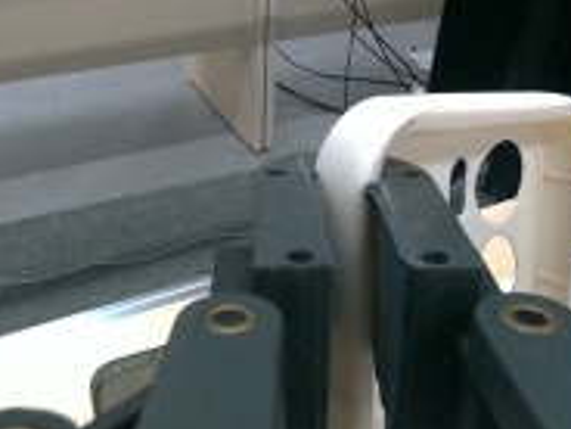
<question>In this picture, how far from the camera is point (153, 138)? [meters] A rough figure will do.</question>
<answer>~1.99 meters</answer>
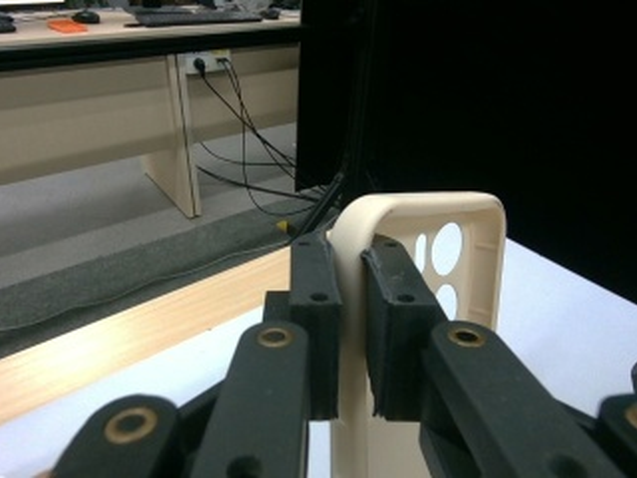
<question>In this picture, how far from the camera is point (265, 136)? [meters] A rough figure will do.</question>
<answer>~2.08 meters</answer>
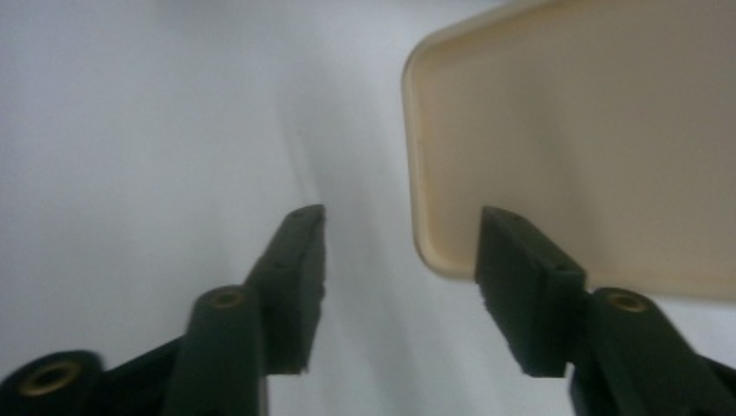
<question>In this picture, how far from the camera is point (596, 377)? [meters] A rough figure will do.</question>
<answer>~0.06 meters</answer>
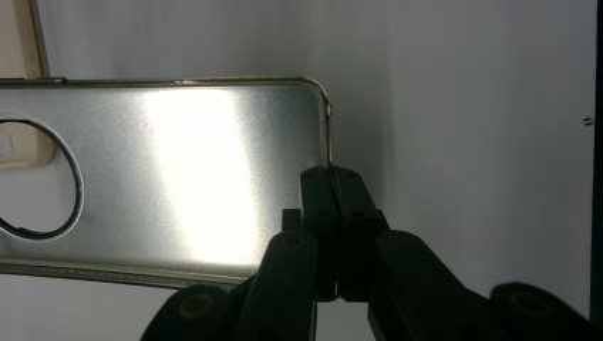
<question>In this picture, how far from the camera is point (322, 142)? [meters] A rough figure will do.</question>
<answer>~0.10 meters</answer>
